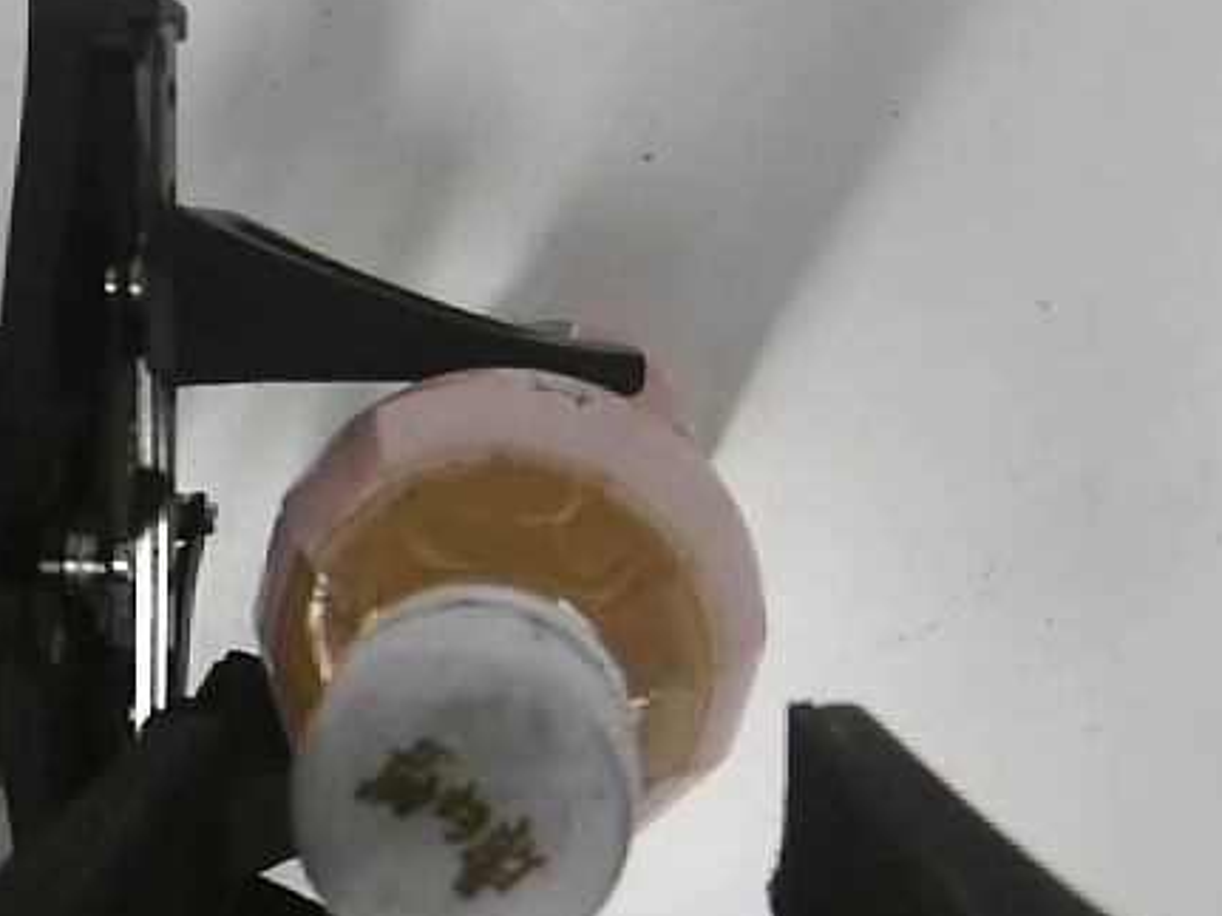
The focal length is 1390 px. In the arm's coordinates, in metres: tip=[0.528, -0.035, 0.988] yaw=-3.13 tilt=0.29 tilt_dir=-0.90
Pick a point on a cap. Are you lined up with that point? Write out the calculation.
Cap: pixel (460, 778)
Going straight down, the gripper lands at: (506, 812)
Gap right in the image ≈ -0.003 m
Gap up in the image ≈ 0.007 m
Image right, in the arm's axes = (cos(yaw), sin(yaw)) = (cos(-3.13), sin(-3.13)) = (-1.000, -0.012)
Image up, in the arm's axes = (-sin(yaw), cos(yaw)) = (0.012, -1.000)
Move = gap right × image right + gap up × image up = -0.003 × (-1.000, -0.012) + 0.007 × (0.012, -1.000) = (0.003, -0.007) m
Target = tip + move = (0.528, -0.035) + (0.003, -0.007) = (0.531, -0.042) m
Length of the move = √(0.003² + (-0.007)²) = 0.008 m
Lined up (within 0.02 m)? 0.008 < 0.02, so yes
